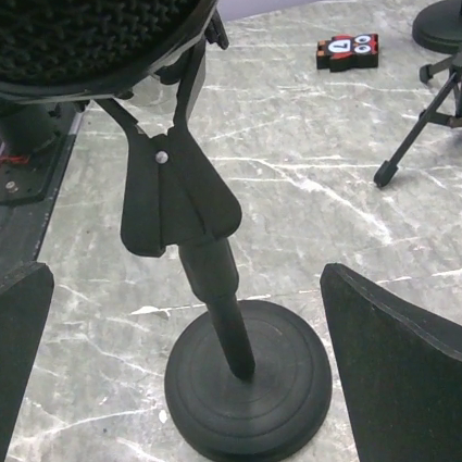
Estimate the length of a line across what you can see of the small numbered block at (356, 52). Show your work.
Actual size ~ 6.8 cm
Edge pixels: (317, 54), (378, 52)
Size in pixels = sqrt((378 - 317)**2 + (54 - 52)**2) = 61 px
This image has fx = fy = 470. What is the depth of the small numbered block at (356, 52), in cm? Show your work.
Depth = focal length * actual size / size in pixels = 470 * 6.8 / 61 = 52.4 cm
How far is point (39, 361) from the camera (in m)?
0.364
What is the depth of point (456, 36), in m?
0.519
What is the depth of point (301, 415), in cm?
28.3
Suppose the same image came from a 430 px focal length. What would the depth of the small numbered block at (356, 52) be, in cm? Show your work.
Depth = focal length * actual size / size in pixels = 430 * 6.8 / 61 = 47.9 cm
